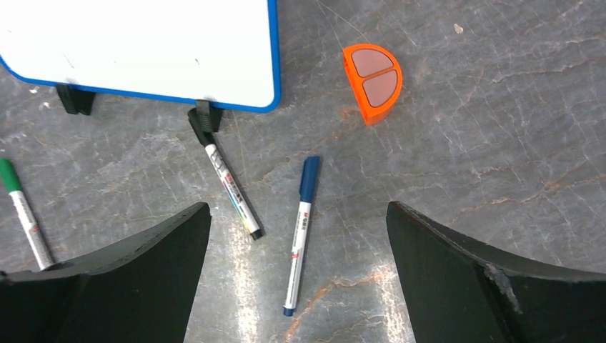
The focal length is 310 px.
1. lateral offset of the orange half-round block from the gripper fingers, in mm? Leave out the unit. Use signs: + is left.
-59
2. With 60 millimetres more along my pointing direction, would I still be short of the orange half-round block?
yes
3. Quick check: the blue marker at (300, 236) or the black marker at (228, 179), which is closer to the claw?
blue marker
